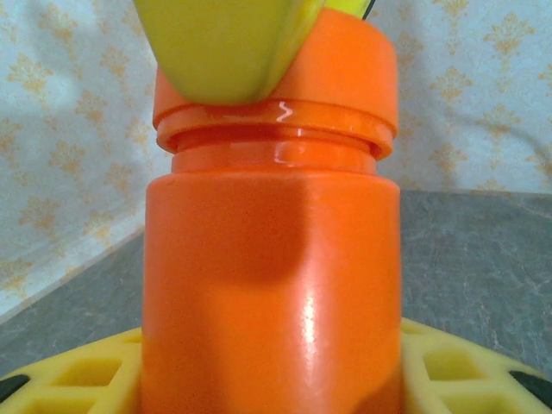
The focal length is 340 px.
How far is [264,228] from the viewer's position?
5.3 centimetres

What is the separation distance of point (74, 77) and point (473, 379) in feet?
2.080

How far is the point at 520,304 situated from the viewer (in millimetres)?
321

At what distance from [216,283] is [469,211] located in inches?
20.61

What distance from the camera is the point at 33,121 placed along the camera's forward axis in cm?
49.1

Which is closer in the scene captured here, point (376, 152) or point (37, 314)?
point (376, 152)

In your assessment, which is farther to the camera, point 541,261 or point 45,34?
point 45,34

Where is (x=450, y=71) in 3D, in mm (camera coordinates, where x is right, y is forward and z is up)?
(281, 529, 215)

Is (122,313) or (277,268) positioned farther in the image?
(122,313)

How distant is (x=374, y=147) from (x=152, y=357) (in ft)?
0.188

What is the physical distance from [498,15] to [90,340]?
67.7 centimetres

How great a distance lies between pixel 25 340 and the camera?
401 millimetres

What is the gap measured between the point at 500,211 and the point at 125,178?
0.613 m

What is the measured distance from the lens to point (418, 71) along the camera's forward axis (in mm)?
552

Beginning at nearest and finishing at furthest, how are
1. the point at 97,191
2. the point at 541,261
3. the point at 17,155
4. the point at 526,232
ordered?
1. the point at 541,261
2. the point at 526,232
3. the point at 17,155
4. the point at 97,191

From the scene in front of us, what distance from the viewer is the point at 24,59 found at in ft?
1.560

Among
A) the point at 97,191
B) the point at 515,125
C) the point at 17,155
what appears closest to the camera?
the point at 17,155

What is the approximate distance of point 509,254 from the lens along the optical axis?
38.7 cm

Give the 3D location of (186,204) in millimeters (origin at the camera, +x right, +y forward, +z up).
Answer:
(-14, 55, 0)

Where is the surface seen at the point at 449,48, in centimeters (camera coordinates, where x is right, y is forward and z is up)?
(27.3, 51.6, 24.4)

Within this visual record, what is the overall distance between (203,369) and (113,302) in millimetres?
440

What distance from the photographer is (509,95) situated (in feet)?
1.656

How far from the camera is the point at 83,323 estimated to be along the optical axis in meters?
0.408
